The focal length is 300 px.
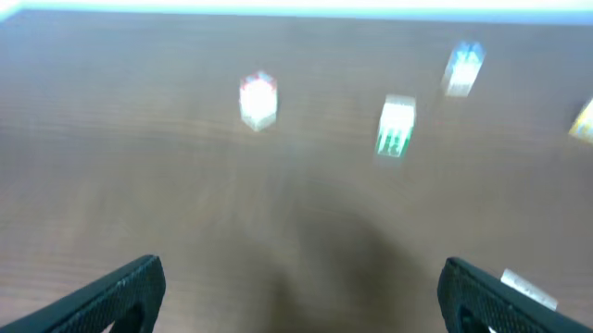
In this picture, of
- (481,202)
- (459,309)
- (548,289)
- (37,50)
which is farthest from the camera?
(37,50)

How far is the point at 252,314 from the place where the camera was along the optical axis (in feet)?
0.69

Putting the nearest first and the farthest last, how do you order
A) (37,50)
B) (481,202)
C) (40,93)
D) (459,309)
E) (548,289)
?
(459,309)
(548,289)
(481,202)
(40,93)
(37,50)

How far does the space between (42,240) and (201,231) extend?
0.13 m

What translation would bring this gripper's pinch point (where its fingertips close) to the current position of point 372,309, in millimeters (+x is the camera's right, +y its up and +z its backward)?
(54, -68, -119)

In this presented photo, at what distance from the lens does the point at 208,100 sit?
37.8cm

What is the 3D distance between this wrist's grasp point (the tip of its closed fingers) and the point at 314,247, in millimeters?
154

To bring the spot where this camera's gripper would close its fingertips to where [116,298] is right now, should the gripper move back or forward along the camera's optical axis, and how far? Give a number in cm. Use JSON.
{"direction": "back", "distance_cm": 2.3}

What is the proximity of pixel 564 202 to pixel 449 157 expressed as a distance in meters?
0.11

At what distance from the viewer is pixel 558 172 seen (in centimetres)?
30.3

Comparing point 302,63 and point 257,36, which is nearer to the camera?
point 302,63

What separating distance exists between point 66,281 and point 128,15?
516 mm

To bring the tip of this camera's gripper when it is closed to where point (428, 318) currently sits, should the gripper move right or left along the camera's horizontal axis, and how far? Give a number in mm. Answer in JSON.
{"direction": "right", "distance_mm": 92}

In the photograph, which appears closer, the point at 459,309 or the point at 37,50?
the point at 459,309

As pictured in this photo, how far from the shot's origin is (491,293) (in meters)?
0.07

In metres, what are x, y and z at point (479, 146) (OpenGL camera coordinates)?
(0.197, 0.022, -0.326)

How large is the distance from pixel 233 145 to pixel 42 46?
1.321 ft

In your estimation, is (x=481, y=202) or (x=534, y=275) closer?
(x=534, y=275)

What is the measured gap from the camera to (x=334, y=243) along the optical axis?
0.814 ft

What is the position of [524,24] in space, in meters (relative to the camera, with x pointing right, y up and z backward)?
(0.415, 0.262, -0.547)

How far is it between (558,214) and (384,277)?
0.587 ft

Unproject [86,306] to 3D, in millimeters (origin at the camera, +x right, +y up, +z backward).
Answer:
(-45, -30, -63)

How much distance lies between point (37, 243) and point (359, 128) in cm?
32.1

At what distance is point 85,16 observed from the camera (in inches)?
21.77

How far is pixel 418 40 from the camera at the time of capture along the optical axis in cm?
49.7

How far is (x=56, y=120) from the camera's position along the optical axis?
348mm

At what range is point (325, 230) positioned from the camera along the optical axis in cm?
25.6
